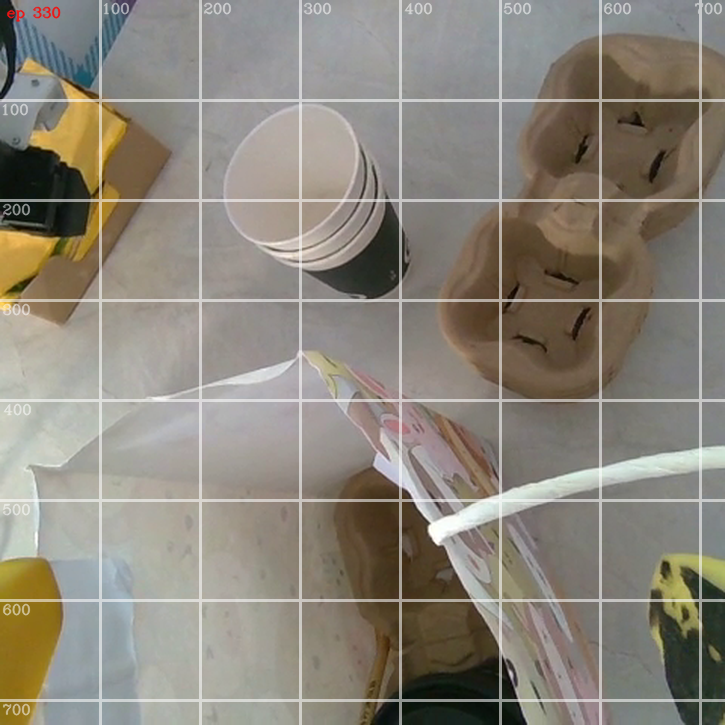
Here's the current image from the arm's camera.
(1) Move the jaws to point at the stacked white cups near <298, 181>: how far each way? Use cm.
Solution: left by 3.3, up by 0.7
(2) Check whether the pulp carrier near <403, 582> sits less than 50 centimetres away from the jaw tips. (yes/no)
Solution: Yes
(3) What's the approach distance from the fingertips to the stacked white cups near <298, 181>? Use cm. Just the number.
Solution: 34.0
